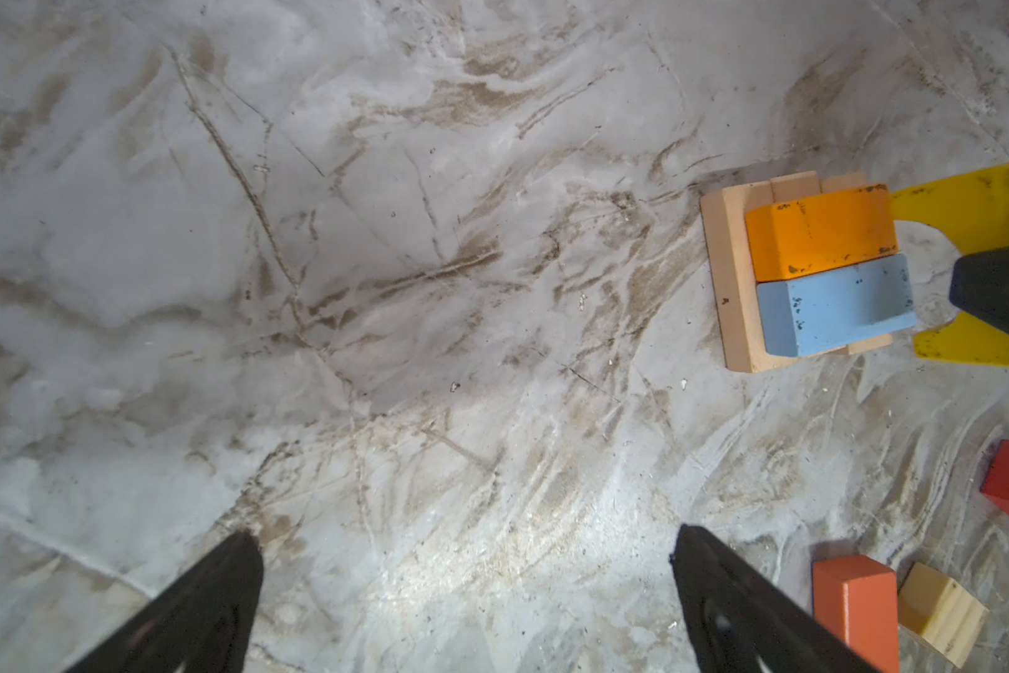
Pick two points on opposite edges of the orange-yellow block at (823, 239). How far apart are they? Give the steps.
Physical span ≈ 2.8 cm
Endpoints: (815, 196), (829, 269)
Apparent span = √((829 − 815)² + (269 − 196)²) = 74 px
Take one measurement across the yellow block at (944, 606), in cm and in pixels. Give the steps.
Physical span ≈ 3.0 cm
Endpoints: (921, 638), (960, 586)
Apparent span = √((960 − 921)² + (638 − 586)²) = 65 px
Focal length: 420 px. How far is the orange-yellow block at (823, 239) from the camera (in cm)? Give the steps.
Distance = focal length × physical span / apparent span = 420 × 2.8 / 74 = 15.9 cm
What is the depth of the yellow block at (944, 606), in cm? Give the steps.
Distance = focal length × physical span / apparent span = 420 × 3.0 / 65 = 19.4 cm
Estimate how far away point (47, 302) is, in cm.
14.8
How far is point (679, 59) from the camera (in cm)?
19.2
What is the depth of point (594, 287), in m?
0.184
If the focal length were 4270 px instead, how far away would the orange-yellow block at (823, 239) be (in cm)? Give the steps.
Distance = focal length × physical span / apparent span = 4270 × 2.8 / 74 = 161.6 cm
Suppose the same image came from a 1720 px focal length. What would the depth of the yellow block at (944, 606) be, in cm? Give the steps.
Distance = focal length × physical span / apparent span = 1720 × 3.0 / 65 = 79.4 cm
